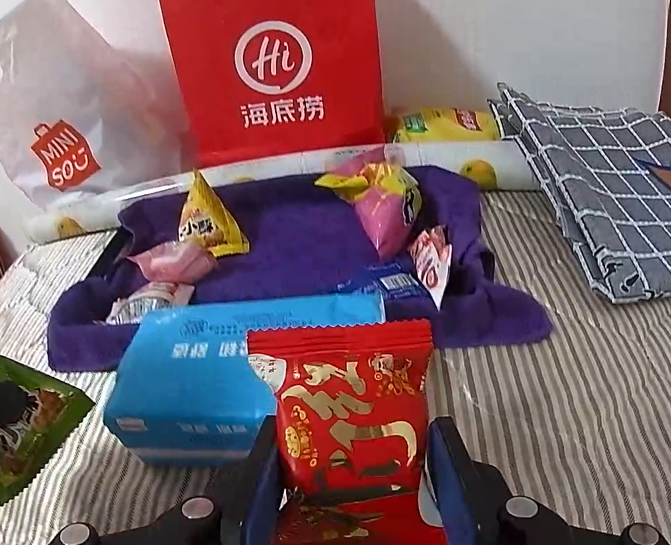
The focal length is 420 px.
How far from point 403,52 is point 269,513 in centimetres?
56.6

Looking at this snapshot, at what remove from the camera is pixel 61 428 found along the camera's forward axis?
0.159 meters

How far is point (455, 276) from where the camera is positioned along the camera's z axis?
0.932 feet

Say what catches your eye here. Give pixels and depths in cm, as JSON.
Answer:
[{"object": "striped bed", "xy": [640, 427], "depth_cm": 20.2}, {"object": "red paper bag", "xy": [276, 57], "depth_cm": 41.0}, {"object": "white plastic bag", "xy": [57, 119], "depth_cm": 39.9}, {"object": "red snack packet", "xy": [352, 414], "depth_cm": 10.2}]

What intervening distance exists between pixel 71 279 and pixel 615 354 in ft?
1.728

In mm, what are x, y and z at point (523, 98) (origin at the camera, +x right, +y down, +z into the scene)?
(207, -203, 416)

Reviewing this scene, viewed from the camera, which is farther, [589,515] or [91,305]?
[91,305]

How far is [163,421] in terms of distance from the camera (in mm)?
190

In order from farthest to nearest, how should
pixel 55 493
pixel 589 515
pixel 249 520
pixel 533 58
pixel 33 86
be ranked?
pixel 533 58, pixel 33 86, pixel 55 493, pixel 589 515, pixel 249 520

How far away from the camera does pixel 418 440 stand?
102mm

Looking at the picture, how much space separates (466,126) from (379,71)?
0.142m

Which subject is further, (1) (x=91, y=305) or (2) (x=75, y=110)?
(2) (x=75, y=110)

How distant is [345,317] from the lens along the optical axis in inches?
8.90

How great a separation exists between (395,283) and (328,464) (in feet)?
0.709

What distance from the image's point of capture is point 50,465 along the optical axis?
0.746 ft

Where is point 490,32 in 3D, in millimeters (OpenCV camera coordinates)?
(202, -334, 481)

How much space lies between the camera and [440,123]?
1.603ft

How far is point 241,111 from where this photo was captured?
0.454 m
